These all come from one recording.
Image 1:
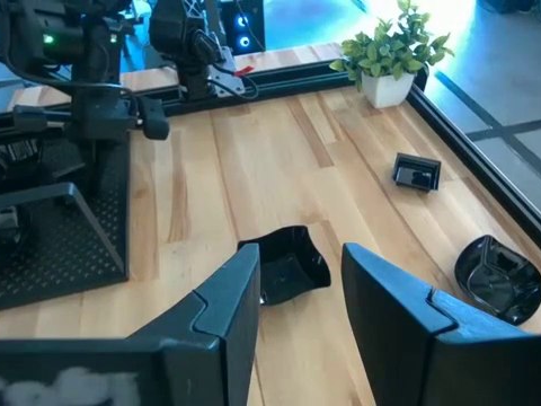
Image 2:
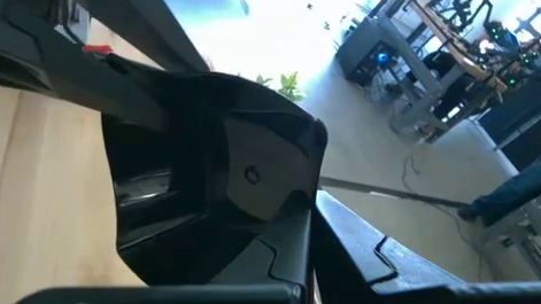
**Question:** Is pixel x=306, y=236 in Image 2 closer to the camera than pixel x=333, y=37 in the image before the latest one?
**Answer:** yes

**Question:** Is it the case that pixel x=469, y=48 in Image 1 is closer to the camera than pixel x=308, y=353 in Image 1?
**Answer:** no

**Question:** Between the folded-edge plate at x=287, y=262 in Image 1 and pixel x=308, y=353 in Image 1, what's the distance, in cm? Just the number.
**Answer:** 10.7

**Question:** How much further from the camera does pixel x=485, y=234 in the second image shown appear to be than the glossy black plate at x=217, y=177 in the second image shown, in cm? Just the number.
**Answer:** 272.0

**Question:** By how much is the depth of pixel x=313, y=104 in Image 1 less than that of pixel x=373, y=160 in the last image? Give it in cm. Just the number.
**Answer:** 212.7

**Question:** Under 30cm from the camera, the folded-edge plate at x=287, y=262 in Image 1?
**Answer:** no

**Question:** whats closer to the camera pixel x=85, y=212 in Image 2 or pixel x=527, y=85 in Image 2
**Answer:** pixel x=85, y=212 in Image 2

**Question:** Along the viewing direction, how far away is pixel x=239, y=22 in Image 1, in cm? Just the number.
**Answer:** 210.1

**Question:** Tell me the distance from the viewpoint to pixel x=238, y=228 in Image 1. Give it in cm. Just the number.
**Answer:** 47.5

